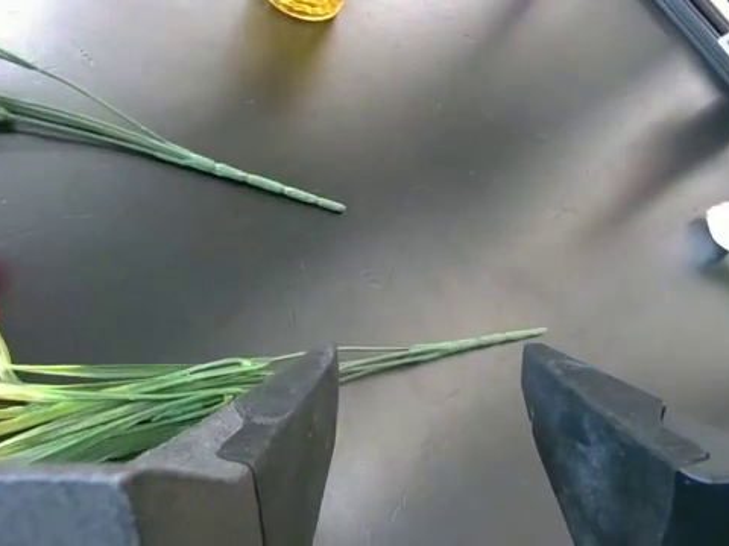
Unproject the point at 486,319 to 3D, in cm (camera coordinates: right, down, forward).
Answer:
(7.5, 2.9, 29.9)

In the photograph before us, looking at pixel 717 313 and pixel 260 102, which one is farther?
pixel 717 313

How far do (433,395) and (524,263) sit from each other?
0.120m

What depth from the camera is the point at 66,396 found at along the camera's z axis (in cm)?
18.8

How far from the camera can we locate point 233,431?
0.217ft

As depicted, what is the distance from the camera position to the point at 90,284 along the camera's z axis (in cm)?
23.0

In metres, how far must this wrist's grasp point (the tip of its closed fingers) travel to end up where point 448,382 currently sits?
0.173

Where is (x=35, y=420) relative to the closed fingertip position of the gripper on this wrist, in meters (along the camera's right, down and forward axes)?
(-0.135, 0.034, 0.075)

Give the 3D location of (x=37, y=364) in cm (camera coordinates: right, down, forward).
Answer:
(-13.7, 3.9, 21.0)

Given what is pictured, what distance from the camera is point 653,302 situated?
360mm

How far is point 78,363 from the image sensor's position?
0.706 feet

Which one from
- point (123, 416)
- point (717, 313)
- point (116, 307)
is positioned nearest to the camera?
point (123, 416)

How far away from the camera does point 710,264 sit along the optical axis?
1.326 feet

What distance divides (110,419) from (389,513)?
5.20 inches

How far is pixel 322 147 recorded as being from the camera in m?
0.307

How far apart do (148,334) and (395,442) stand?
0.130 meters

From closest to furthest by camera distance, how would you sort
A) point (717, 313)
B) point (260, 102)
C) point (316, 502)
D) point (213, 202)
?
point (316, 502), point (213, 202), point (260, 102), point (717, 313)

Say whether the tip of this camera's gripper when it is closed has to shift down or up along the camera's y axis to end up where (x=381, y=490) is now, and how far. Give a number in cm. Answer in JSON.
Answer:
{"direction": "down", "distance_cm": 8.6}

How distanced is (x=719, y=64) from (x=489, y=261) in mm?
478

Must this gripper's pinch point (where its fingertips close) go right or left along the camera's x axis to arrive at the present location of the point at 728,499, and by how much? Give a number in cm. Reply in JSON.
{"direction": "right", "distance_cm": 2.2}

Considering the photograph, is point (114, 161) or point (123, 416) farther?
point (114, 161)

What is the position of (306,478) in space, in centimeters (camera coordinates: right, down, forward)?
(-0.9, 3.3, 7.9)

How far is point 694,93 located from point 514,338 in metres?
0.419

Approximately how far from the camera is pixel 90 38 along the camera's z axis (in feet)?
0.922

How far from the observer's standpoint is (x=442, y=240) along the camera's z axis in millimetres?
311

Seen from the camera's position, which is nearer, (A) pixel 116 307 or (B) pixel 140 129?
(A) pixel 116 307

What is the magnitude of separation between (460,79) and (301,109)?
0.143m
